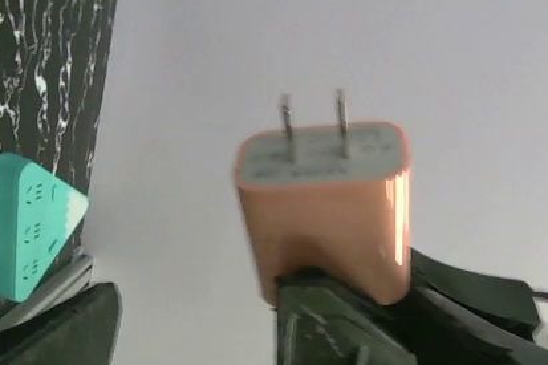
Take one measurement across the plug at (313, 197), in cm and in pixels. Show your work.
True span ≈ 4.0 cm
Opposite edges: (239, 198), (409, 196)
Span in the image = √((409 - 239)² + (198 - 196)²) = 170 px
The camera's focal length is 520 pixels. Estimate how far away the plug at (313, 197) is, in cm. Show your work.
Distance = focal length × true span / span in the image = 520 × 4.0 / 170 = 12.2 cm
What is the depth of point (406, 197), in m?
0.124
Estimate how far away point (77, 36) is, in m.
0.571
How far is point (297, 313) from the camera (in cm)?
13.7
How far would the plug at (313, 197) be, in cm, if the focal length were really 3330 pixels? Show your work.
Distance = focal length × true span / span in the image = 3330 × 4.0 / 170 = 78.4 cm
